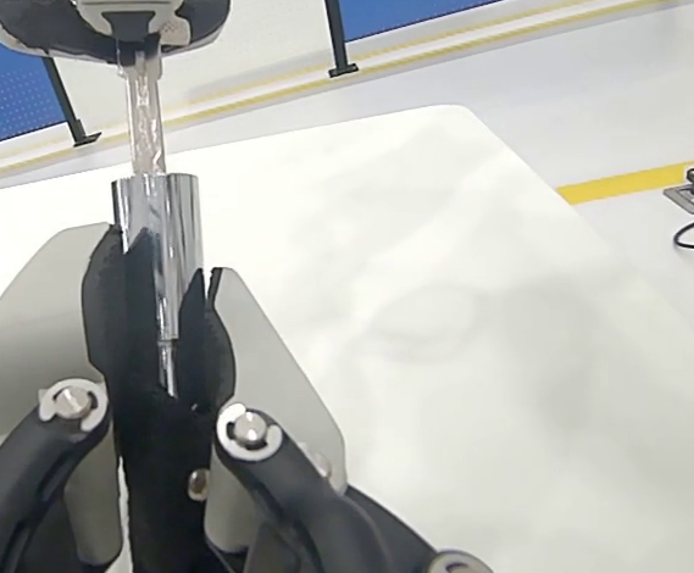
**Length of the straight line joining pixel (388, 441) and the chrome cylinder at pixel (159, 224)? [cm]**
17.8

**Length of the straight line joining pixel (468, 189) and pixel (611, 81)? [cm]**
205.6

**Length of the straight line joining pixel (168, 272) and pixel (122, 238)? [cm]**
1.3

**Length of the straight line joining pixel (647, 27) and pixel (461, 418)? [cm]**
283.9

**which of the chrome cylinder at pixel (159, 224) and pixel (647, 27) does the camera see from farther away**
pixel (647, 27)

